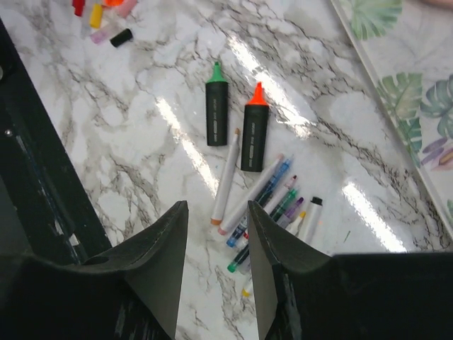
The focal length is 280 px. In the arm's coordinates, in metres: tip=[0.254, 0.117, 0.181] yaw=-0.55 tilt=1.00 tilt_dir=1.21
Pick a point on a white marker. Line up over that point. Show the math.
White marker: at (224, 188)
Going straight down, the gripper lands at: (265, 203)
Gap right in the picture: about -0.046 m
Gap up in the picture: about 0.018 m
Picture right, in the arm's axes = (cos(yaw), sin(yaw)) = (cos(-0.55), sin(-0.55)) = (0.853, -0.523)
Picture up, in the arm's axes = (-sin(yaw), cos(yaw)) = (0.523, 0.853)
Move = gap right * picture right + gap up * picture up = -0.046 * (0.853, -0.523) + 0.018 * (0.523, 0.853) = (-0.030, 0.039) m
Goal = tip + move = (0.254, 0.117) + (-0.030, 0.039) = (0.224, 0.156) m
Distance to move = sqrt((-0.030)^2 + 0.039^2) = 0.049 m
Lined up to begin with (within 0.02 m)? 0.049 >= 0.02, so no
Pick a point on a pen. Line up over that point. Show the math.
Pen: at (280, 193)
Going straight down, the gripper lands at: (265, 203)
Gap right in the picture: about 0.017 m
Gap up in the picture: about 0.012 m
Picture right, in the arm's axes = (cos(yaw), sin(yaw)) = (cos(-0.55), sin(-0.55)) = (0.853, -0.523)
Picture up, in the arm's axes = (-sin(yaw), cos(yaw)) = (0.523, 0.853)
Move = gap right * picture right + gap up * picture up = 0.017 * (0.853, -0.523) + 0.012 * (0.523, 0.853) = (0.021, 0.001) m
Goal = tip + move = (0.254, 0.117) + (0.021, 0.001) = (0.275, 0.118) m
Distance to move = sqrt(0.021^2 + 0.001^2) = 0.021 m
Lined up to begin with (within 0.02 m)? 0.021 >= 0.02, so no
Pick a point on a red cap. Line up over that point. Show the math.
Red cap: at (258, 97)
Going straight down, the gripper lands at: (265, 203)
Gap right in the picture: about -0.003 m
Gap up in the picture: about 0.116 m
Picture right, in the arm's axes = (cos(yaw), sin(yaw)) = (cos(-0.55), sin(-0.55)) = (0.853, -0.523)
Picture up, in the arm's axes = (-sin(yaw), cos(yaw)) = (0.523, 0.853)
Move = gap right * picture right + gap up * picture up = -0.003 * (0.853, -0.523) + 0.116 * (0.523, 0.853) = (0.058, 0.101) m
Goal = tip + move = (0.254, 0.117) + (0.058, 0.101) = (0.312, 0.218) m
Distance to move = sqrt(0.058^2 + 0.101^2) = 0.116 m
Lined up to begin with (within 0.02 m)? 0.116 >= 0.02, so no
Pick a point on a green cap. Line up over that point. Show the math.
Green cap: at (217, 77)
Going straight down, the gripper lands at: (265, 203)
Gap right in the picture: about -0.048 m
Gap up in the picture: about 0.144 m
Picture right, in the arm's axes = (cos(yaw), sin(yaw)) = (cos(-0.55), sin(-0.55)) = (0.853, -0.523)
Picture up, in the arm's axes = (-sin(yaw), cos(yaw)) = (0.523, 0.853)
Move = gap right * picture right + gap up * picture up = -0.048 * (0.853, -0.523) + 0.144 * (0.523, 0.853) = (0.034, 0.148) m
Goal = tip + move = (0.254, 0.117) + (0.034, 0.148) = (0.288, 0.265) m
Distance to move = sqrt(0.034^2 + 0.148^2) = 0.152 m
Lined up to begin with (within 0.02 m)? 0.152 >= 0.02, so no
